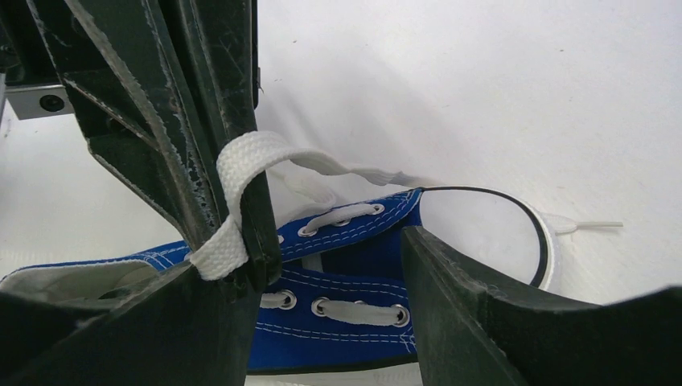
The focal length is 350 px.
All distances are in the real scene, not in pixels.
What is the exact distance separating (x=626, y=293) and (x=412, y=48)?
8.27 inches

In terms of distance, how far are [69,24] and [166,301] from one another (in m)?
0.078

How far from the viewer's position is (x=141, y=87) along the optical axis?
0.222 ft

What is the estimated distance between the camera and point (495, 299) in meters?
0.064

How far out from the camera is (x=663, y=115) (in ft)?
0.624

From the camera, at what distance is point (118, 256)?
0.839 feet

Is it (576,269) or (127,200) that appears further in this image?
(127,200)

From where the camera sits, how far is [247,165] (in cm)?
7.2

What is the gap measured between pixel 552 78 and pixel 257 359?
0.238 meters

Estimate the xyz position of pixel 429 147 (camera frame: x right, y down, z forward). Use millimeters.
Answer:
(59, -28, 225)

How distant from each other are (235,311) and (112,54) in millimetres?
72

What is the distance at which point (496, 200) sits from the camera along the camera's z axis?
0.194 meters

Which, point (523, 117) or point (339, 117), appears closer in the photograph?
point (523, 117)

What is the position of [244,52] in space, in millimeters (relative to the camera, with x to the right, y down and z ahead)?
(-21, -31, 77)

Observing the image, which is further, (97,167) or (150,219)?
(97,167)

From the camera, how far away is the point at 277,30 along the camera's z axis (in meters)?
0.339

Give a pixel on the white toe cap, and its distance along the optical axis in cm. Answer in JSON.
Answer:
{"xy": [550, 241], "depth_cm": 17.6}

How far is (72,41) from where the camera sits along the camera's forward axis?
90 mm
